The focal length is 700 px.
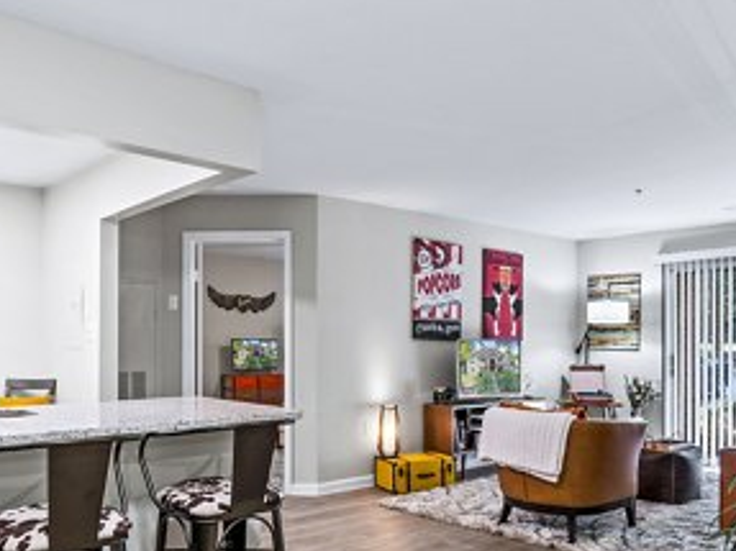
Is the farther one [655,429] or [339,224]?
[655,429]

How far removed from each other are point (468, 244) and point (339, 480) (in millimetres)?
2746

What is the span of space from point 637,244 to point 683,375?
59.7 inches

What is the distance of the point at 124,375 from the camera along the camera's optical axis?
536cm

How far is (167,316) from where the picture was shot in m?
5.65

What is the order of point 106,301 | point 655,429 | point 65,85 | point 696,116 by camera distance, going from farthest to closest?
point 655,429 → point 106,301 → point 696,116 → point 65,85

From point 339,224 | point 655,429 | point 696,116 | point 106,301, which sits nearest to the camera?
point 696,116

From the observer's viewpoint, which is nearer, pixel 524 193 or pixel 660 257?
pixel 524 193

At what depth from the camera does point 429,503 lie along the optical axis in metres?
5.21

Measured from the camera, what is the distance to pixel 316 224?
5.89m

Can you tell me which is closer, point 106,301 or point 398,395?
point 106,301

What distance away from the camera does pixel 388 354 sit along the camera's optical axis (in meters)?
6.35

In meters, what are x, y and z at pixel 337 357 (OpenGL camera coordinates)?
(-0.26, -0.71, -5.92)

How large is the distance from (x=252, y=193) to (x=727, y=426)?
5.12 metres

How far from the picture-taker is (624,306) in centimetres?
777

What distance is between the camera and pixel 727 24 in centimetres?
277

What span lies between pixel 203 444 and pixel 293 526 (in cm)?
176

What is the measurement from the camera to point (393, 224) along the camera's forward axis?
652 centimetres

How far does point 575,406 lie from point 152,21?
5200mm

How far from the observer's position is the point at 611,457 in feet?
13.7

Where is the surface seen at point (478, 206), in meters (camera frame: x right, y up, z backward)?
(1.00, 0.60, -6.45)

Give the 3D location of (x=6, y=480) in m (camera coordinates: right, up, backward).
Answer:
(-1.34, -0.77, -2.57)

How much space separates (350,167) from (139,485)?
2790mm
